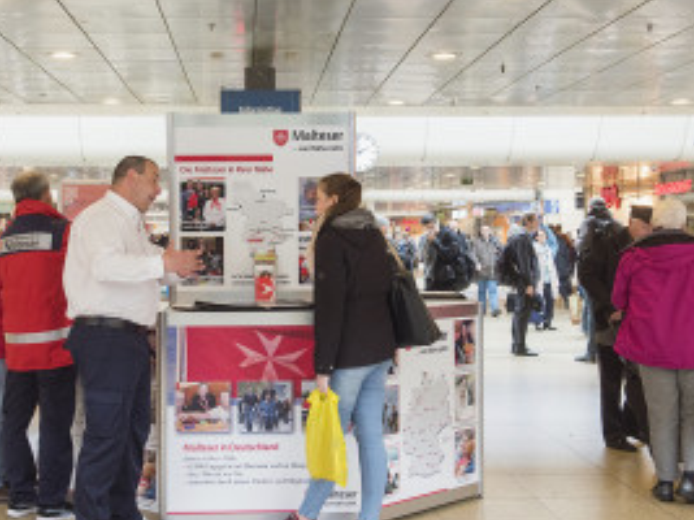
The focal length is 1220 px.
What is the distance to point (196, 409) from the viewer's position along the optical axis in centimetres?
464

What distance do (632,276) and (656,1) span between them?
3.82m

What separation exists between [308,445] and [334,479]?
0.15 m

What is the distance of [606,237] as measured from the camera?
7139 millimetres

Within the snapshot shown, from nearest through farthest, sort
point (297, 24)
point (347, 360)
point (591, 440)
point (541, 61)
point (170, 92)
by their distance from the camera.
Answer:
point (347, 360), point (591, 440), point (297, 24), point (541, 61), point (170, 92)

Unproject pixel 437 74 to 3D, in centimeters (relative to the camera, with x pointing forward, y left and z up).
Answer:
(1251, -93, 190)

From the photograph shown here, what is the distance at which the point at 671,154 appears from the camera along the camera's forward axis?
1909 cm

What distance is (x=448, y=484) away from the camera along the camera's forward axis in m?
5.08

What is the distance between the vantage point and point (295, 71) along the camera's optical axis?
11909 mm

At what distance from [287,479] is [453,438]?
2.60 feet

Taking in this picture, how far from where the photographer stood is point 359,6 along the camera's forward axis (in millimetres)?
8608

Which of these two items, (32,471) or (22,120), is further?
(22,120)

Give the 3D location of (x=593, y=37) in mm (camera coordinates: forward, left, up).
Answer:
(10093, -2016, 1818)

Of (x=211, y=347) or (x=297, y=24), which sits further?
(x=297, y=24)

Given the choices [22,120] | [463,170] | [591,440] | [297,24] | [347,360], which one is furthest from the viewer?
[463,170]

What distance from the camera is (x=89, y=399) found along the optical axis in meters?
4.14

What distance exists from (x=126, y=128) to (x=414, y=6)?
9.61 meters

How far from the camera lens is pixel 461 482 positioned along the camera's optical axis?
5.17 metres

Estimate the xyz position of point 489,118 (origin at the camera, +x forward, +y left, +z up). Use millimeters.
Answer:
(17759, -2064, 2050)

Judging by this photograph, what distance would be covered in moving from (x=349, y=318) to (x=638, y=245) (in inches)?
63.3

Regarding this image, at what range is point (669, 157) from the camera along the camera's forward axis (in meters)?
19.2

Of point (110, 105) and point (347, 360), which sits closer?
point (347, 360)

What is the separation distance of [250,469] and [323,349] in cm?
75
